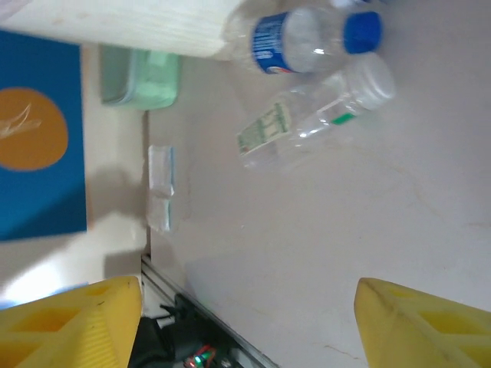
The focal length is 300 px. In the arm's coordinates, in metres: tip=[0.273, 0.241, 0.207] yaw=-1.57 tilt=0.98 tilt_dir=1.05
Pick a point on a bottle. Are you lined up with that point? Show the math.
Bottle: pixel (299, 116)
Going straight down, the gripper lands at: (463, 226)
Offset right in the image ≈ -0.107 m
Offset up in the image ≈ 0.086 m
Image right, in the arm's axes = (cos(yaw), sin(yaw)) = (cos(-1.57), sin(-1.57)) = (0.001, -1.000)
Image up, in the arm's axes = (-sin(yaw), cos(yaw)) = (1.000, 0.001)
Move = offset right × image right + offset up × image up = -0.107 × (0.001, -1.000) + 0.086 × (1.000, 0.001) = (0.086, 0.107) m
Target = tip + move = (0.273, 0.241) + (0.086, 0.107) = (0.359, 0.348) m
Length of the move = √(0.086² + 0.107²) = 0.137 m
Lined up (within 0.02 m)? 0.137 ≥ 0.02, so no
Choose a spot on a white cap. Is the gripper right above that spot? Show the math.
White cap: pixel (370, 80)
Going straight down, the gripper lands at: (463, 226)
Offset right in the image ≈ -0.048 m
Offset up in the image ≈ 0.105 m
Image right, in the arm's axes = (cos(yaw), sin(yaw)) = (cos(-1.57), sin(-1.57)) = (0.001, -1.000)
Image up, in the arm's axes = (-sin(yaw), cos(yaw)) = (1.000, 0.001)
Move = offset right × image right + offset up × image up = -0.048 × (0.001, -1.000) + 0.105 × (1.000, 0.001) = (0.105, 0.048) m
Target = tip + move = (0.273, 0.241) + (0.105, 0.048) = (0.378, 0.289) m
Length of the move = √(0.105² + 0.048²) = 0.115 m
Lined up (within 0.02 m)? 0.115 ≥ 0.02, so no
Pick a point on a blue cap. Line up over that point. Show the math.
Blue cap: pixel (364, 27)
Going straight down, the gripper lands at: (463, 226)
Offset right in the image ≈ -0.059 m
Offset up in the image ≈ 0.150 m
Image right, in the arm's axes = (cos(yaw), sin(yaw)) = (cos(-1.57), sin(-1.57)) = (0.001, -1.000)
Image up, in the arm's axes = (-sin(yaw), cos(yaw)) = (1.000, 0.001)
Move = offset right × image right + offset up × image up = -0.059 × (0.001, -1.000) + 0.150 × (1.000, 0.001) = (0.150, 0.059) m
Target = tip + move = (0.273, 0.241) + (0.150, 0.059) = (0.423, 0.300) m
Length of the move = √(0.150² + 0.059²) = 0.161 m
Lined up before moving (within 0.02 m)? 0.161 ≥ 0.02, so no
